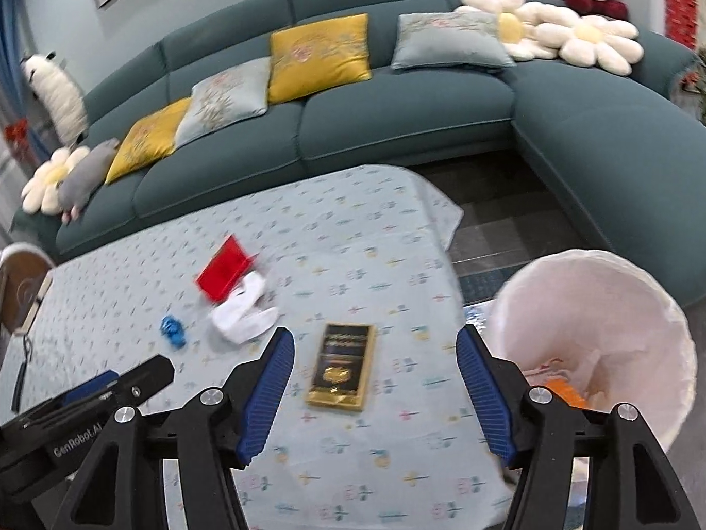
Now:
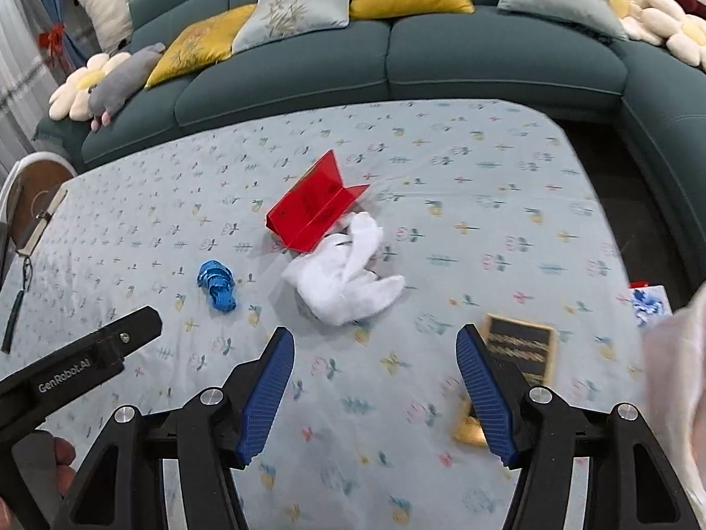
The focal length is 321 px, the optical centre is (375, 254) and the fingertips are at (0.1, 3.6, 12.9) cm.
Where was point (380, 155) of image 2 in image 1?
[272, 230]
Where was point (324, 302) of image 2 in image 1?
[229, 331]
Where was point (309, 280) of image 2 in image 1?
[221, 317]
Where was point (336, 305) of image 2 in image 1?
[236, 331]
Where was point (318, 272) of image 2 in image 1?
[225, 313]
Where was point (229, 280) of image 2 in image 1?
[180, 327]
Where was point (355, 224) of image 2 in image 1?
[246, 280]
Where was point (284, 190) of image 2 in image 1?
[207, 265]
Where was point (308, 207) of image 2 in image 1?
[224, 274]
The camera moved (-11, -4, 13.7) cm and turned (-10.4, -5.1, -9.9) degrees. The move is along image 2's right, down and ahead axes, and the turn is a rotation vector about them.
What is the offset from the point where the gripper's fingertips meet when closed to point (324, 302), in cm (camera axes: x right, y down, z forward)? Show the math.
In image 1: (229, 331)
Lens distortion: too large to triangulate
Depth by eye ≈ 22.5 cm
Right of the camera = (x - centre x) * depth / focal length = (324 - 375) * 22.5 / 321 = -3.6 cm
Down from the camera = (y - centre y) * depth / focal length = (302 - 254) * 22.5 / 321 = 3.4 cm
From the fingertips = (right, down, depth) - fingertips = (-3.6, 3.4, 22.5) - (0.1, 3.6, 12.9) = (-3.7, -0.2, 9.6) cm
Between the fingers? no
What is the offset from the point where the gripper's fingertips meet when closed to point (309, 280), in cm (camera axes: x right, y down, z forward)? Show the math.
In image 1: (221, 317)
Lens distortion: too large to triangulate
Depth by eye ≈ 23.5 cm
Right of the camera = (x - centre x) * depth / focal length = (309 - 375) * 23.5 / 321 = -4.8 cm
Down from the camera = (y - centre y) * depth / focal length = (280 - 254) * 23.5 / 321 = 1.9 cm
From the fingertips = (right, down, depth) - fingertips = (-4.8, 1.9, 23.5) - (0.1, 3.6, 12.9) = (-4.9, -1.7, 10.6) cm
Between the fingers? no
